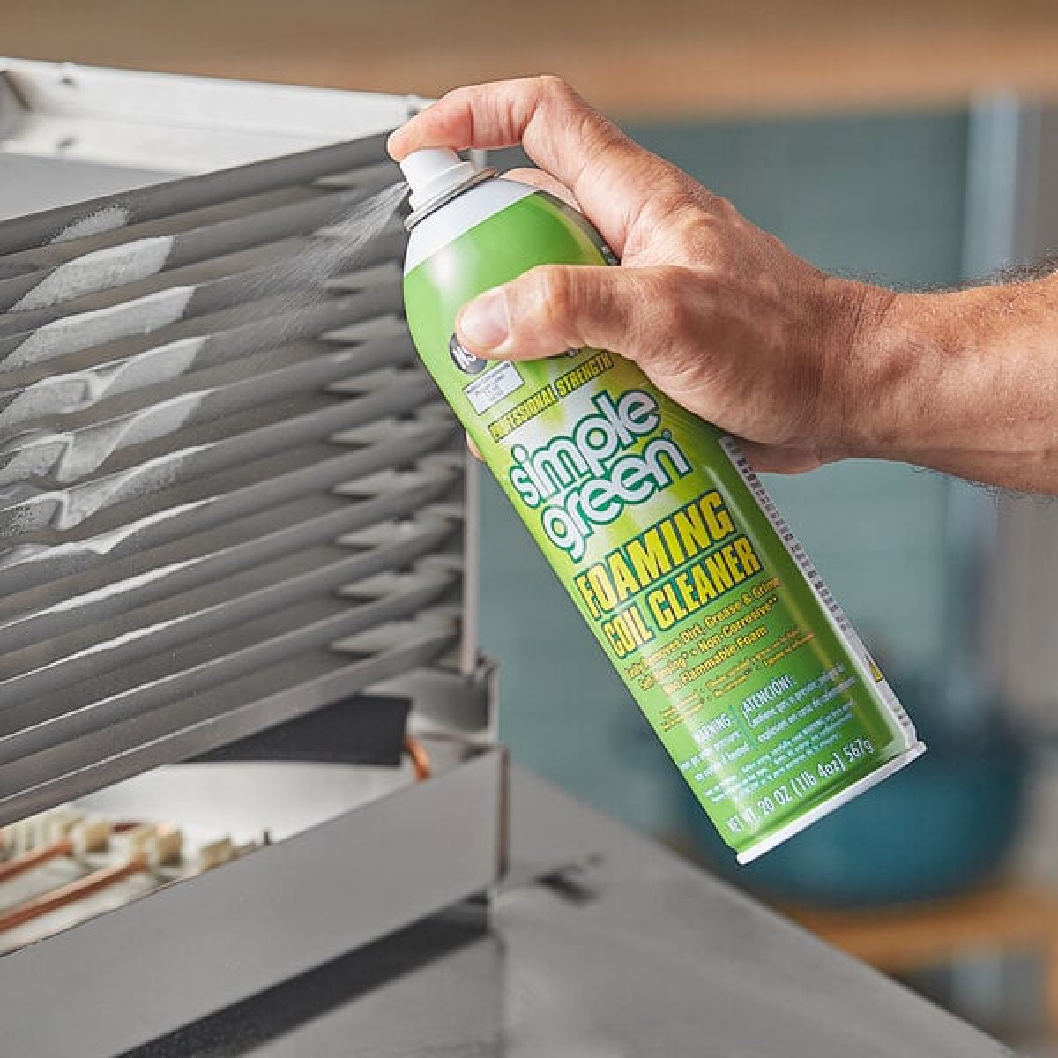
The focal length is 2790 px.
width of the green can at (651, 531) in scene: 6.4 centimeters
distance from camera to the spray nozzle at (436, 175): 83.3 centimeters
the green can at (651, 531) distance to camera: 83.3 centimeters
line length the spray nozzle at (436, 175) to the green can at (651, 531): 12.4 centimeters
